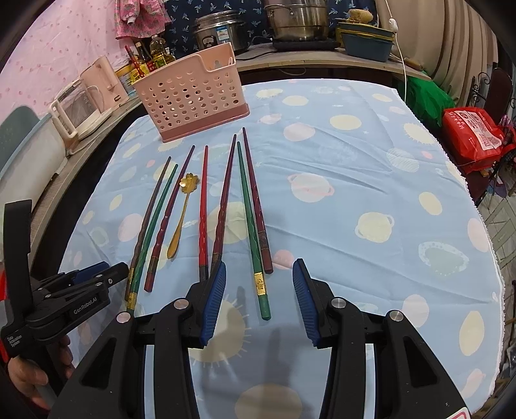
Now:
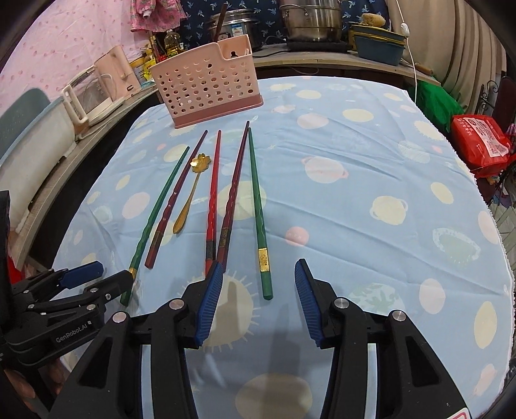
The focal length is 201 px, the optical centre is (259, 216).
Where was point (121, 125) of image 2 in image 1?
[111, 138]
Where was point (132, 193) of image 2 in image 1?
[125, 215]
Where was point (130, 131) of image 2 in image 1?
[119, 145]
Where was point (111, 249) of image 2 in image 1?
hidden
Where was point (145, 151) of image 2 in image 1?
[135, 168]
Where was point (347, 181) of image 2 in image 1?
[333, 199]
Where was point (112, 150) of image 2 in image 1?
[103, 162]
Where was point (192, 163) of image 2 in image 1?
[181, 184]
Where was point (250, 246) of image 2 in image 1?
[239, 271]
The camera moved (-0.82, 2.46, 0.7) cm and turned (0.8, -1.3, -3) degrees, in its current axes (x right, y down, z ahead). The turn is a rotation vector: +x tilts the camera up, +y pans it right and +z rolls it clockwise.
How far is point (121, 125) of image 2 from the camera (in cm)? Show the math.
Match in image 1: (111, 138)
Lens distortion: too large to triangulate
Depth by eye ~ 52.0 cm
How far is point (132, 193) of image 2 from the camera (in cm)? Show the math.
Match in image 1: (125, 215)
Lens distortion: too large to triangulate
Depth by eye ~ 25.2 cm
